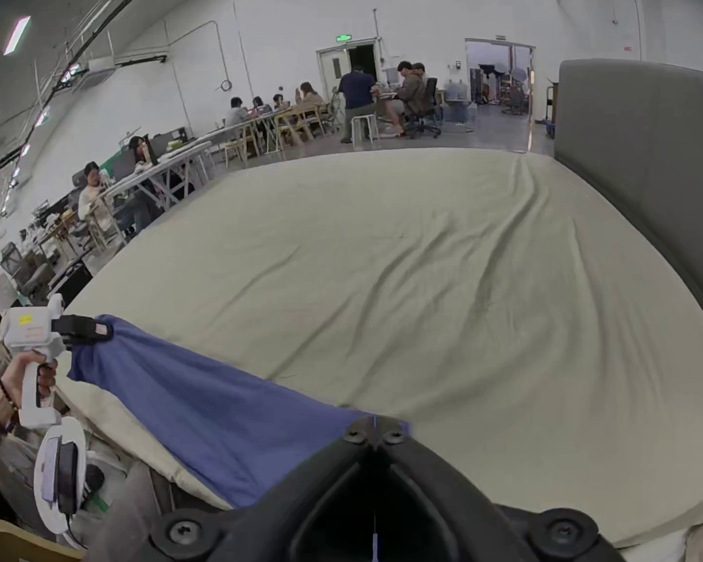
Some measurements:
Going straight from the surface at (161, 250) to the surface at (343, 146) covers 3731 mm.
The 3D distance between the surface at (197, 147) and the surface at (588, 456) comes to 1928 mm.
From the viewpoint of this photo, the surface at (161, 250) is 851 mm away.
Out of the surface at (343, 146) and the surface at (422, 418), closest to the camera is the surface at (422, 418).
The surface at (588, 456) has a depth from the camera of 184 mm.
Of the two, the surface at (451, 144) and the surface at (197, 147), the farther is the surface at (451, 144).
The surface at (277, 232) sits 722 mm from the camera.
